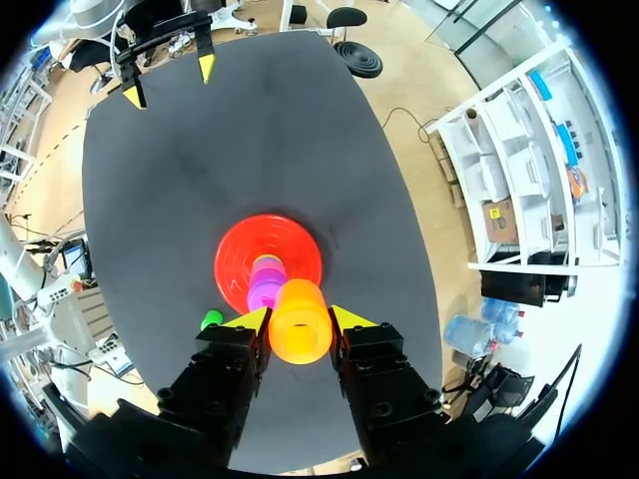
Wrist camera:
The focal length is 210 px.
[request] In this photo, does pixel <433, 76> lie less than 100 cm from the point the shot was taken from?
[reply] no
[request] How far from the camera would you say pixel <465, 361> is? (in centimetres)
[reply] 110.1 cm
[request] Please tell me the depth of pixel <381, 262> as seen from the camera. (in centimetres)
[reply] 36.6 cm
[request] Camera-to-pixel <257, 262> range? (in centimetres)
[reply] 29.0 cm
